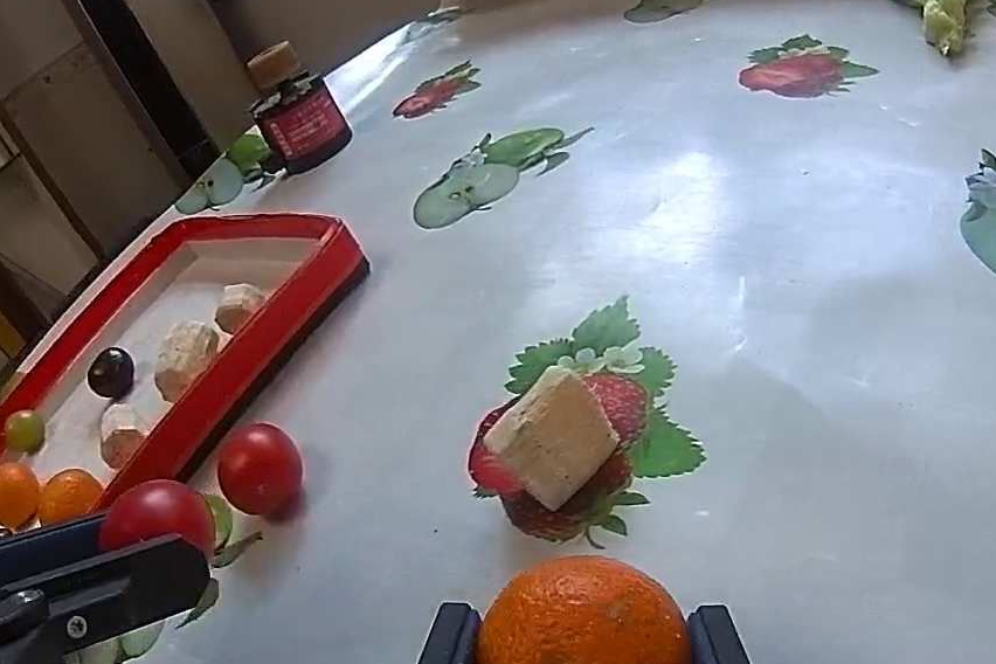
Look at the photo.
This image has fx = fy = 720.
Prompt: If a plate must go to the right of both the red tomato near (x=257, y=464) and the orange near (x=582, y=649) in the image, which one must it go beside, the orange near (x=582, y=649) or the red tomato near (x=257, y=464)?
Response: The orange.

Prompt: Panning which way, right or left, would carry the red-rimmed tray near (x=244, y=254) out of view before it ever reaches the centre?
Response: Right.

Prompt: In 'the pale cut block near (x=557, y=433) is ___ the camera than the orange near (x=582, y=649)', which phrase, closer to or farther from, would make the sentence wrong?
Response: Closer to.

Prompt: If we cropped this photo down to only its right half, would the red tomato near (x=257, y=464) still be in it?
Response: No.

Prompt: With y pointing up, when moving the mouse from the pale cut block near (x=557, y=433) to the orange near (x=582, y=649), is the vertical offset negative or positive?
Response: Negative.

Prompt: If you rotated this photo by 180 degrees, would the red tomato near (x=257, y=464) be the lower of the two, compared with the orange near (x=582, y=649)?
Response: Yes.

